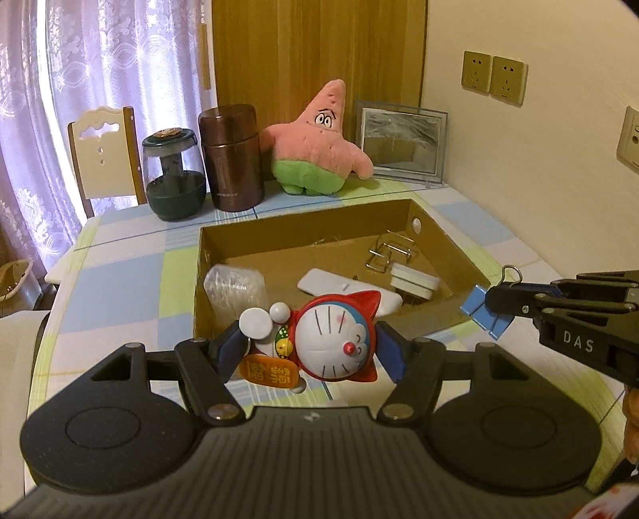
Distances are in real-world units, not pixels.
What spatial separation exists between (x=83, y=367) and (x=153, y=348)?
0.106 meters

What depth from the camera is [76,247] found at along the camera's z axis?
457 millimetres

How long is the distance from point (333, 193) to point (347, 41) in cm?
34.3

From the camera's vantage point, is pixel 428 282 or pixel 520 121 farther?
pixel 520 121

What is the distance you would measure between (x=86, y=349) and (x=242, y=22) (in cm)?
60.5

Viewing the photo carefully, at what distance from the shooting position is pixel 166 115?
118.3 cm

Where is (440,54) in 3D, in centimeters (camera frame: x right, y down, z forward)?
(30.4, -47.1, 53.9)

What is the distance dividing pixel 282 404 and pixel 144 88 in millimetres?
1422

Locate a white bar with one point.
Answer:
(339, 288)

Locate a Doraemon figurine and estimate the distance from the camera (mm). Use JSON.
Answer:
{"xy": [331, 339], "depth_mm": 127}

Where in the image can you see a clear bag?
(236,292)

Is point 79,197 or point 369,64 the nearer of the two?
point 369,64

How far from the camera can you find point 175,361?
0.286ft

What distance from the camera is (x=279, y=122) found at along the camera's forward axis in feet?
1.926

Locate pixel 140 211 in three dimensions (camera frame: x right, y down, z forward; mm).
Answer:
(-366, -91, 561)

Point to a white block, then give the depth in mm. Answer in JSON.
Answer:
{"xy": [414, 279], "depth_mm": 336}

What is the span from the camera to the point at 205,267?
0.368 meters

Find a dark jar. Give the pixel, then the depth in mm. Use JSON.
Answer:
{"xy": [172, 180], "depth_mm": 495}

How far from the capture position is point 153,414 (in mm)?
53

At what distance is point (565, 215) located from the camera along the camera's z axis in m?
0.373

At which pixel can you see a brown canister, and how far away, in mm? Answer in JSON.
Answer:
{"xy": [234, 160], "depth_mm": 502}

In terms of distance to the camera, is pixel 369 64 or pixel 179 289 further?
pixel 369 64

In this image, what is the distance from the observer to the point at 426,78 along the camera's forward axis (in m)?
0.617
